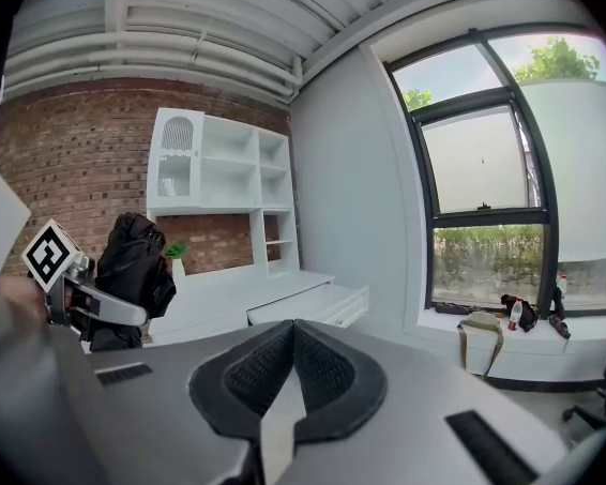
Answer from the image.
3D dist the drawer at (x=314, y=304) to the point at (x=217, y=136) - 1403 mm
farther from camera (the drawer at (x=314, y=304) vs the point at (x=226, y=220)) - The point at (x=226, y=220)
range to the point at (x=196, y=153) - 788 mm
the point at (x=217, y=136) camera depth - 1051 mm
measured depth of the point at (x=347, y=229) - 1307 mm
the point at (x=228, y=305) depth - 699 mm
